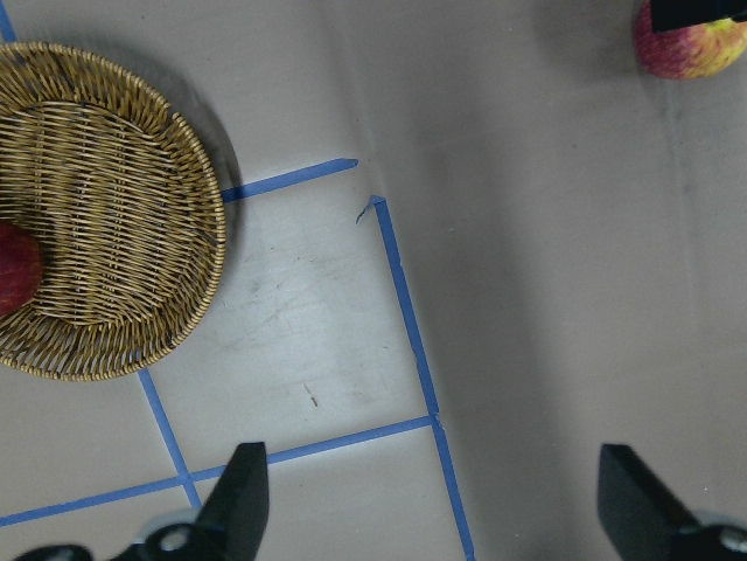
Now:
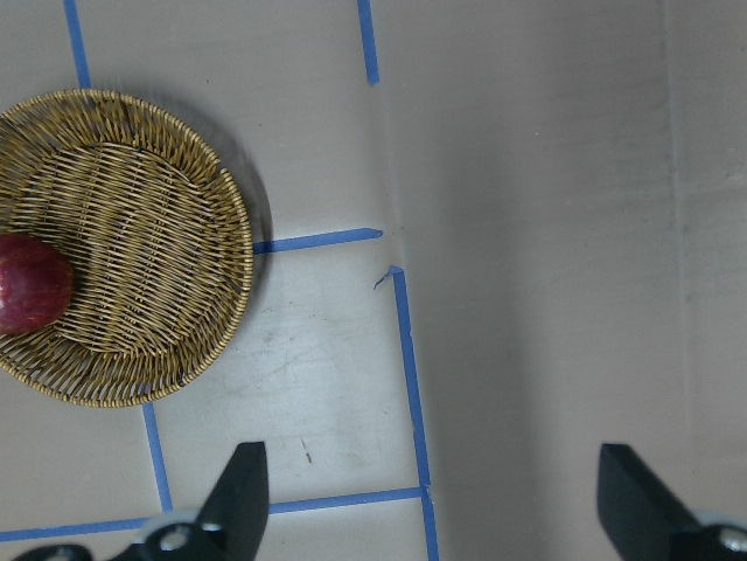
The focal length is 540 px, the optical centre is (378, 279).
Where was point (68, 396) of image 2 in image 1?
[58, 374]
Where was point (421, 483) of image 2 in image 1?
[430, 411]
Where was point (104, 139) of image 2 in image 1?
[43, 98]
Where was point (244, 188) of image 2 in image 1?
[202, 132]
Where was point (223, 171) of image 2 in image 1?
[175, 115]
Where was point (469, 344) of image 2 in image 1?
[463, 266]
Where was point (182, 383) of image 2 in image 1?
[172, 346]
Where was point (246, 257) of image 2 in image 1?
[216, 206]
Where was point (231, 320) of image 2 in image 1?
[212, 275]
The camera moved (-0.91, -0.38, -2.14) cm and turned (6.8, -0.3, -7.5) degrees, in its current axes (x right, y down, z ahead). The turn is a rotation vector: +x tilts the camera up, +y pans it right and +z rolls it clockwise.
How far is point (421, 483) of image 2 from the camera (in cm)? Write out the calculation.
Same point in image 1: (430, 411)
Lens distortion: small
Corrected for the turn = (430, 411) rotated by (-6.8, 0.3, 7.5) degrees = (412, 487)
Parallax in x = 412 - 421 = -9 px, too small to triangulate
Depth by eye ≈ 48.4 cm
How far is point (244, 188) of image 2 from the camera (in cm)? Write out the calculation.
Same point in image 1: (202, 132)
Lens distortion: small
Corrected for the turn = (202, 132) rotated by (-6.8, 0.3, 7.5) degrees = (226, 178)
Parallax in x = 226 - 244 = -18 px
Pixels from centre = 226 - 378 = -152 px
Depth = (focal length * move right - pixels from centre * move ahead) / parallax = (540 * (-0.91) - (-152) * (-2.14)) / (-18) = (-491.4 - 325.28) / (-18) = -816.68 / (-18) = 45.4 cm
